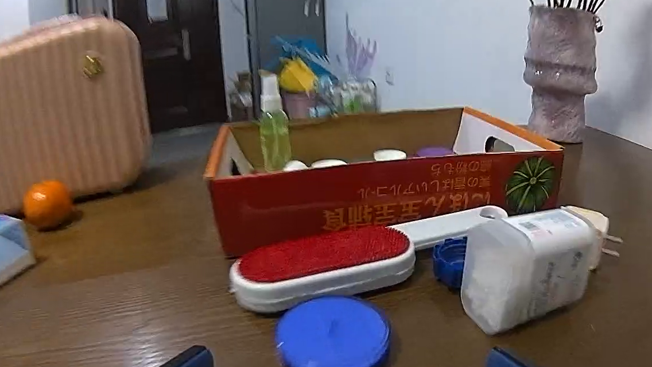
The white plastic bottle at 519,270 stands 3 in high.
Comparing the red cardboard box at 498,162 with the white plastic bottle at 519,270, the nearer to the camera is the white plastic bottle.
